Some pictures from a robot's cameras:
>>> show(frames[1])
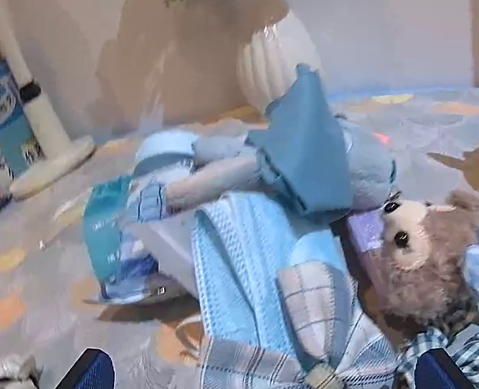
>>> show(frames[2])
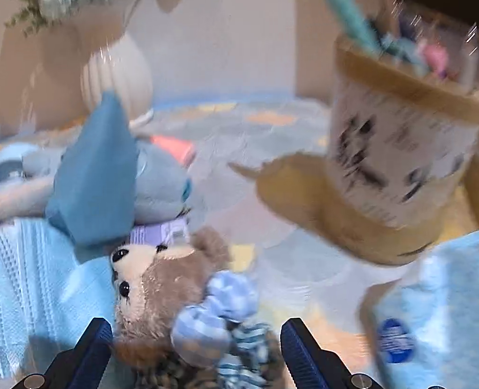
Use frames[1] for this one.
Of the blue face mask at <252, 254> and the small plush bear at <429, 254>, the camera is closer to the small plush bear.
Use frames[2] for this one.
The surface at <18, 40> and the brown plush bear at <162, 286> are 0.455 m apart.
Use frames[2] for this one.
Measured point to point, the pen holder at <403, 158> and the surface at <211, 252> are 0.101 m apart.
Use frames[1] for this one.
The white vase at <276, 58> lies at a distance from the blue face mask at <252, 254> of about 0.253 m.
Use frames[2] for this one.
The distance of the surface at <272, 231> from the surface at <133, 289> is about 0.112 m.
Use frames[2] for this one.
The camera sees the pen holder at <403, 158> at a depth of 0.125 m.
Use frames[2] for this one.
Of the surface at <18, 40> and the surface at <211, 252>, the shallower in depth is the surface at <211, 252>.
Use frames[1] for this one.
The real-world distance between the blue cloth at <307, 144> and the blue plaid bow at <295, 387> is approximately 0.113 m.
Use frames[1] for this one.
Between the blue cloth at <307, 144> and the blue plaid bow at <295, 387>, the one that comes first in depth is the blue plaid bow.
